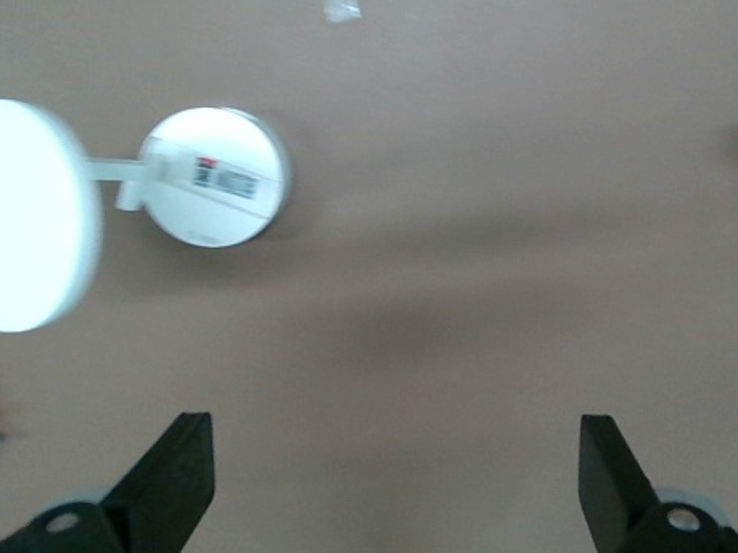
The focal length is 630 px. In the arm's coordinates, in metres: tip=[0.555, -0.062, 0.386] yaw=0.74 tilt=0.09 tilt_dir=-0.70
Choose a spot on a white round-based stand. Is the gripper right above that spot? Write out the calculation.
White round-based stand: pixel (12, 222)
Spot straight below the gripper: (420, 186)
Error right in the image ~ -0.199 m
Error up in the image ~ 0.026 m (measured parallel to the ground, though from here the point appears below the landing spot)
Image right, in the arm's axes = (cos(yaw), sin(yaw)) = (cos(0.74), sin(0.74)) = (0.738, 0.674)
Image up, in the arm's axes = (-sin(yaw), cos(yaw)) = (-0.674, 0.738)
Move = error right * image right + error up * image up = -0.199 * (0.738, 0.674) + 0.026 * (-0.674, 0.738) = (-0.164, -0.115) m
Goal = tip + move = (0.555, -0.062) + (-0.164, -0.115) = (0.391, -0.177) m
Length of the move = sqrt((-0.164)**2 + (-0.115)**2) = 0.200 m
Lined up (within 0.02 m)? 0.200 >= 0.02, so no
